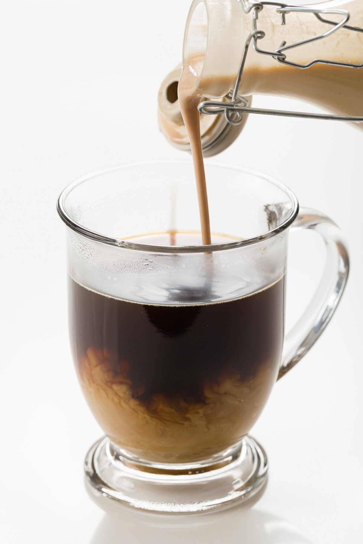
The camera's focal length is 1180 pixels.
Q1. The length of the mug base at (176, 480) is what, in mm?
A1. roughly 70 millimeters

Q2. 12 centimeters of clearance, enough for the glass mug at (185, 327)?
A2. yes

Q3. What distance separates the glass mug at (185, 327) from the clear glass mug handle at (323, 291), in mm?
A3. roughly 88 millimeters

